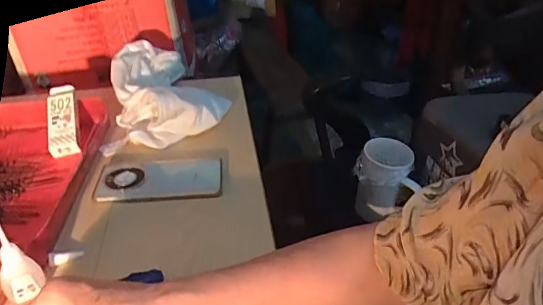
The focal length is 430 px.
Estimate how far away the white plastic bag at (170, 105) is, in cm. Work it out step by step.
Opposite edges: (117, 100), (230, 101)
True size ≈ 18.8 cm
Size in the image = √((230 - 117)² + (101 - 100)²) = 113 px
Depth = focal length × true size / size in the image = 430 × 18.8 / 113 = 71.5 cm
